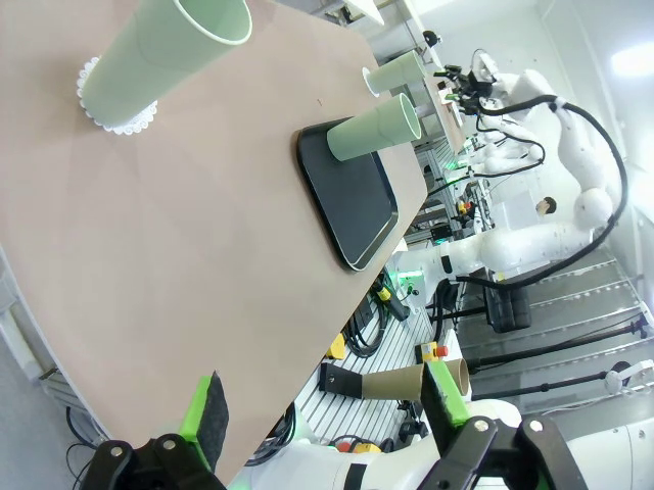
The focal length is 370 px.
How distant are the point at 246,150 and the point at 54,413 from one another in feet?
3.35

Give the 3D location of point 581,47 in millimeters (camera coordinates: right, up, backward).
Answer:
(2785, 2199, -2929)

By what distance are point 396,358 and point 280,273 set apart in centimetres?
70.1

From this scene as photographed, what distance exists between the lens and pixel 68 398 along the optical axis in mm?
727

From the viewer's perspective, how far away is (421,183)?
1.18m

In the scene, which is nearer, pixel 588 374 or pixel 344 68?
pixel 344 68

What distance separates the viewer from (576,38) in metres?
2.94

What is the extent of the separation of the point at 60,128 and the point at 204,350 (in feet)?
0.83

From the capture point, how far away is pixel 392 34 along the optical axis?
353.5 centimetres

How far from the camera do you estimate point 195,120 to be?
40.0cm

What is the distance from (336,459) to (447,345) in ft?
2.97

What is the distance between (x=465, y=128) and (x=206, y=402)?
3.44 m

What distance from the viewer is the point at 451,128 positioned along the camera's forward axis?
2.43m

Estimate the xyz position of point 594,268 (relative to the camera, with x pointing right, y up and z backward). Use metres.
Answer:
(3.344, -0.255, -3.803)

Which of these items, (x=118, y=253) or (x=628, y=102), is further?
(x=628, y=102)

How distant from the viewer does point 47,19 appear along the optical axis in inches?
9.35

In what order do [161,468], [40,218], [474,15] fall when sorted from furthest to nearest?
[474,15]
[40,218]
[161,468]

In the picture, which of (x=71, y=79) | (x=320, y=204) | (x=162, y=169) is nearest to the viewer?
(x=71, y=79)

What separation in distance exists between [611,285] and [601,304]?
0.32 metres

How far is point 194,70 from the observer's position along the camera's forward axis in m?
0.26

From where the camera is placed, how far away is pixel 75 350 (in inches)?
9.21

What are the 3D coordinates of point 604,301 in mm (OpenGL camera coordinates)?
(3164, -606, -3373)
